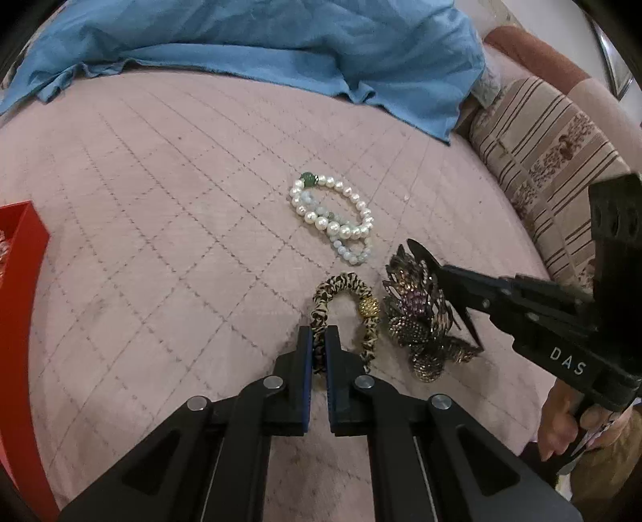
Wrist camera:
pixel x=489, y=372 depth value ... 176 millimeters.
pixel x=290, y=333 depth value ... 135 millimeters.
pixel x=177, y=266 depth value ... 126 millimeters.
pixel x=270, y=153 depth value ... 200 millimeters.
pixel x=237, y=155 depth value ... 184 millimeters.
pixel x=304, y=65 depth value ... 305 millimeters.
